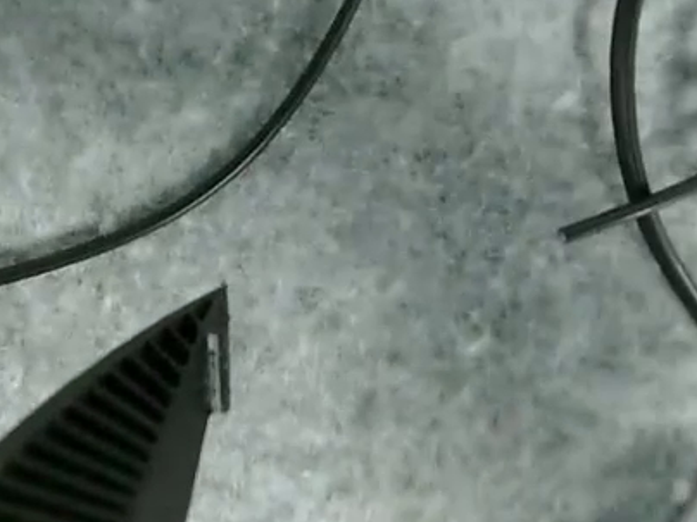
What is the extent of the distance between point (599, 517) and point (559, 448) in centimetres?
2.0

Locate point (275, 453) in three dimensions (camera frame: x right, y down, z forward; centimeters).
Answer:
(-1.8, 4.6, 18.8)

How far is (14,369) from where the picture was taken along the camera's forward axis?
0.588ft

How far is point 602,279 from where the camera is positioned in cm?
18.6

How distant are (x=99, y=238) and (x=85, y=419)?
0.276ft

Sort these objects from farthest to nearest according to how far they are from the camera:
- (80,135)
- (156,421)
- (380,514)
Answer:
(380,514), (80,135), (156,421)

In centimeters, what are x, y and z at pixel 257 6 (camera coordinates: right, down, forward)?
(-2.0, -5.7, 16.9)

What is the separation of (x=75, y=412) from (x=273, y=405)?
0.091 m

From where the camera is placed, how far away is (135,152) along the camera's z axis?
0.172m

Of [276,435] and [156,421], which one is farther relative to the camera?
[276,435]

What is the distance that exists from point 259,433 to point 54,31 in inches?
4.09

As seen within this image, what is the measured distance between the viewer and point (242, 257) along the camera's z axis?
178mm

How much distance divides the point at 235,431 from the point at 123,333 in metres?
0.035

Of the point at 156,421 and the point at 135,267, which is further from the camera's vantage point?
the point at 135,267

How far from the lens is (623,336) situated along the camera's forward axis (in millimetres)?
189

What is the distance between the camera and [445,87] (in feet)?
0.576

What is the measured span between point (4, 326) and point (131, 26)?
76mm

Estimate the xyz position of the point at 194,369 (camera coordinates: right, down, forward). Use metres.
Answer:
(-0.023, 0.016, 0.117)

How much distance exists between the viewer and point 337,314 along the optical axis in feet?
0.597

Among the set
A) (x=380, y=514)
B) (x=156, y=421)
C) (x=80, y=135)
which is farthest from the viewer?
(x=380, y=514)

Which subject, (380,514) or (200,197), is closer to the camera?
(200,197)

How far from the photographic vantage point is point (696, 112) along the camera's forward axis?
0.597 feet

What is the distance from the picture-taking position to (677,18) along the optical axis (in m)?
0.178
